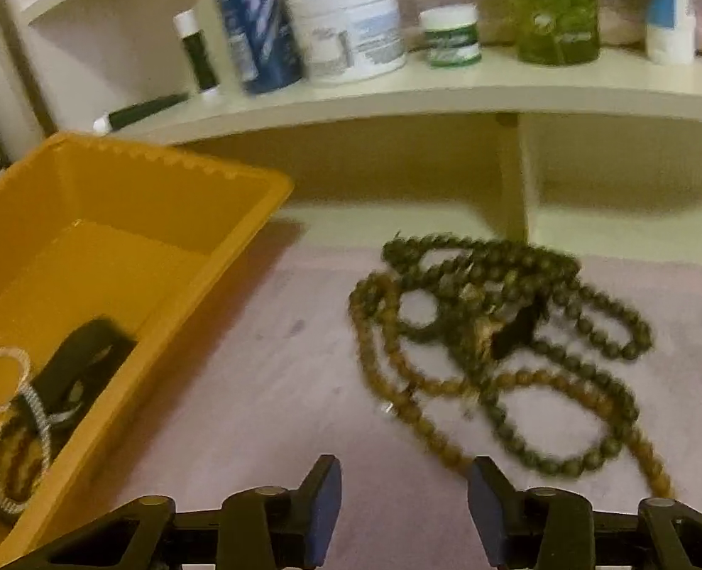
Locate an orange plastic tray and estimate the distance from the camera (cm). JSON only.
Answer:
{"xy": [70, 184], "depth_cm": 37.3}

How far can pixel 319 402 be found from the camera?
0.786ft

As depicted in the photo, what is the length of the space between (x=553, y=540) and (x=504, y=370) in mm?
159

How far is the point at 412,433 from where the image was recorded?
21.2 cm

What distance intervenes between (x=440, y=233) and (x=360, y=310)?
0.09 meters

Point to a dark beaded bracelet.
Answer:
(13, 468)

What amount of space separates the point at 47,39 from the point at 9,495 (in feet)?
1.10

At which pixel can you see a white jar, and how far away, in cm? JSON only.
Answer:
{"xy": [351, 28], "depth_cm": 27.8}

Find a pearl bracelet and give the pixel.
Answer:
[1,382]

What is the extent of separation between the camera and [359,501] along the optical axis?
192 millimetres

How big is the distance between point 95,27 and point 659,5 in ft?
1.38

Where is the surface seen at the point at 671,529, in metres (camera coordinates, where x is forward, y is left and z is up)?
(0.067, -0.050, -0.038)

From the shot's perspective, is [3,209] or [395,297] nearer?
[395,297]

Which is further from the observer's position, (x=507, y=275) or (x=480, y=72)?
(x=480, y=72)

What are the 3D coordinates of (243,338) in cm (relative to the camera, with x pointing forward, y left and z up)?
(29.1, 6.0, -2.9)

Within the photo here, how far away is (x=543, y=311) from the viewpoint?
0.746 feet

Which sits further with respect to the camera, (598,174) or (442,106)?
(598,174)

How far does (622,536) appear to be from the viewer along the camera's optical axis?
73 mm

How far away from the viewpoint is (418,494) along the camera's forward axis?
0.19 metres

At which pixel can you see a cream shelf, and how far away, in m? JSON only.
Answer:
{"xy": [475, 95], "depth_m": 0.250}

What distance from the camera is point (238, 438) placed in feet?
0.77

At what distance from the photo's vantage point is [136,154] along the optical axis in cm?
34.5

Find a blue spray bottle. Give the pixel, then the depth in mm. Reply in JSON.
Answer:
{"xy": [248, 6], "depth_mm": 300}
